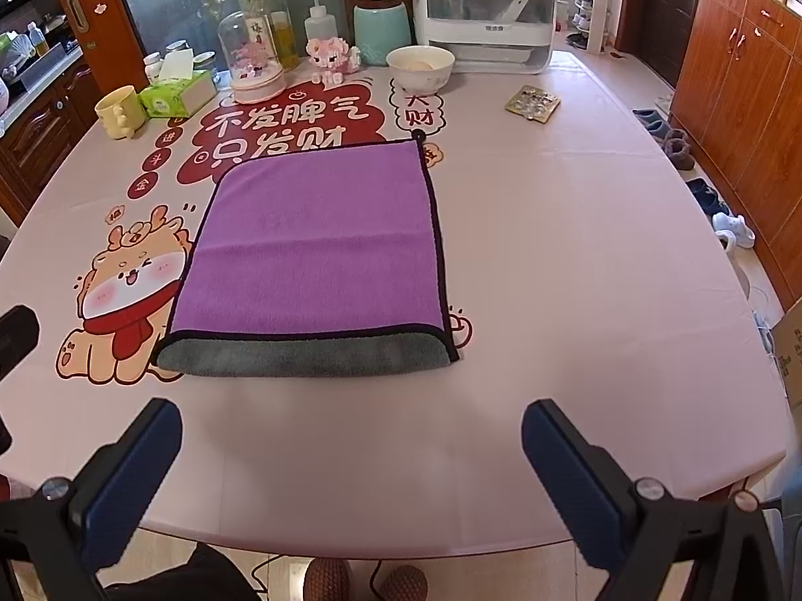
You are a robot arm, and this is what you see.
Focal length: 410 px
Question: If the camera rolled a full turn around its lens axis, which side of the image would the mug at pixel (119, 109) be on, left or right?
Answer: left

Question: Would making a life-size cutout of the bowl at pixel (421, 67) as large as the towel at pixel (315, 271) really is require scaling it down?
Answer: no

